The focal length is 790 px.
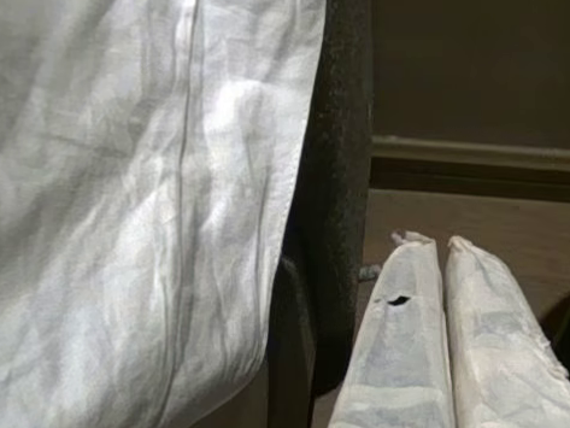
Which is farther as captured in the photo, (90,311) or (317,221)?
(317,221)

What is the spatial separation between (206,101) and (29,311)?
0.291 ft

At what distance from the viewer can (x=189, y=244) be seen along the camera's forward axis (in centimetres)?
22.0

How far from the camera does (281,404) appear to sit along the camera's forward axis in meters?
0.47

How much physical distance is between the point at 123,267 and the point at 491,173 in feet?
2.46

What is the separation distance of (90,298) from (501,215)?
0.80 meters

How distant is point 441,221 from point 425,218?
0.063 feet

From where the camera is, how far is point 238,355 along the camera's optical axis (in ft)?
0.74

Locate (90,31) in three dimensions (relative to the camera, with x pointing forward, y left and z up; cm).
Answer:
(21.4, 4.9, 4.6)

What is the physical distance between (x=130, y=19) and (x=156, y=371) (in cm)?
9.6

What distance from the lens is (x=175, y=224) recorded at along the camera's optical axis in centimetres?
21.7

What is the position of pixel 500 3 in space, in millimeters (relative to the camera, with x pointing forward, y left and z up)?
(682, -189, 181)

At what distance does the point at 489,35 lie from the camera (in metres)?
0.72

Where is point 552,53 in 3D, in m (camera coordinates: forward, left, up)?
(0.725, -0.251, 0.148)

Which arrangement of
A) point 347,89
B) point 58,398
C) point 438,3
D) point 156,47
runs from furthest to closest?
point 438,3 → point 347,89 → point 156,47 → point 58,398

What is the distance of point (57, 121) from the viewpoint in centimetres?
19.9

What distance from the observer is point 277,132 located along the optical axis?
249mm

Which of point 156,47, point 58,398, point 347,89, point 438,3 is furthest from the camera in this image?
point 438,3

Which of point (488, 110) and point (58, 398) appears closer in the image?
point (58, 398)

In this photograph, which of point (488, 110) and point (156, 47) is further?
point (488, 110)

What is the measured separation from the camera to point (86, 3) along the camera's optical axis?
21.5 cm

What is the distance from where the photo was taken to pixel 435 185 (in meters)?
0.94

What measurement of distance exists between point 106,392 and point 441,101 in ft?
2.21
